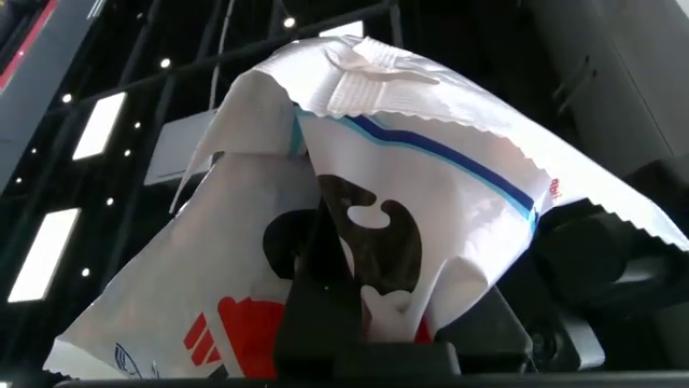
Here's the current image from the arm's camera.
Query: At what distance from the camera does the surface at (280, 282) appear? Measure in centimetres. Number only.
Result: 10.3
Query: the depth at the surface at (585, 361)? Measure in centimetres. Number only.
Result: 17.6
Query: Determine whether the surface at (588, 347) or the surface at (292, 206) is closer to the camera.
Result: surface at (292, 206)
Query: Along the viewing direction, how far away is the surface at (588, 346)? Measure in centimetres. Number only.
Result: 18.1
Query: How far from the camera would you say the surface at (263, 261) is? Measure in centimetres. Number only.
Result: 10.3
